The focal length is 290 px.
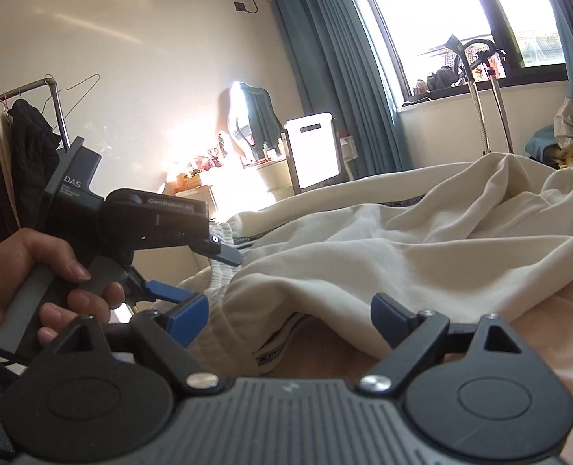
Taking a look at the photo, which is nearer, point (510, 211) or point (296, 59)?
point (510, 211)

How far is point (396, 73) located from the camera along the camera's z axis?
5.610ft

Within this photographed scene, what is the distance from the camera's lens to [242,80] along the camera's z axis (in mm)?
1723

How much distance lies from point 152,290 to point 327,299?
0.593 ft

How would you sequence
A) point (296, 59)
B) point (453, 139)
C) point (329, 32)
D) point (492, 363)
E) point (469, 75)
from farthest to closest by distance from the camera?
1. point (296, 59)
2. point (329, 32)
3. point (453, 139)
4. point (469, 75)
5. point (492, 363)

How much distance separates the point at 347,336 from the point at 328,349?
0.172 feet

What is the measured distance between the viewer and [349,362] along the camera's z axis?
215 mm

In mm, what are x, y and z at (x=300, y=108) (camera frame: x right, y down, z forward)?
(102, -937, 2086)

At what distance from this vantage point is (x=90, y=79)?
1094 mm

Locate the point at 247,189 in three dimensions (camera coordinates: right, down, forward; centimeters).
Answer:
(-17.7, -19.4, 130.9)

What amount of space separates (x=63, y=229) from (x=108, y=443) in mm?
193

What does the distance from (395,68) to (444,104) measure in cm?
47.6

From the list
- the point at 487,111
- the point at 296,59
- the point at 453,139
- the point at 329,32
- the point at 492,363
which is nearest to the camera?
the point at 492,363

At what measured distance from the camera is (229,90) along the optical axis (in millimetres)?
1658

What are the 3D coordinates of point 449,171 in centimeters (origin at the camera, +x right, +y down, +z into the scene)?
(31.9, -11.8, 50.7)

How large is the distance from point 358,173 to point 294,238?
1.743 meters

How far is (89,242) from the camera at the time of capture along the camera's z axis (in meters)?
0.186

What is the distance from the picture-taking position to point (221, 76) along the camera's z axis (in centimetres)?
161.7

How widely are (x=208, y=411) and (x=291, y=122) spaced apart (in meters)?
1.393

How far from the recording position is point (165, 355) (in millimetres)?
67

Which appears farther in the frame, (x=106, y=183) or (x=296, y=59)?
(x=296, y=59)

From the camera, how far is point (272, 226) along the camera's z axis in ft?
1.556
